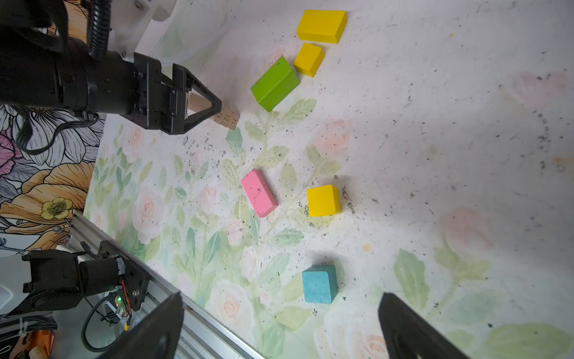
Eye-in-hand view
<question>Work out how far the gripper fingertips are from the teal cube @ (320, 284). Measure in centimetres.</question>
<answer>13.0 centimetres</answer>
